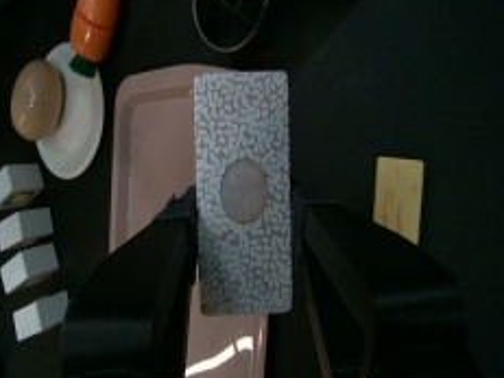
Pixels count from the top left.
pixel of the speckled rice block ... (245, 186)
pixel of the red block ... Not in the image.
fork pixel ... Fork not visible.
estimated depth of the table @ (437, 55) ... 0.214m.
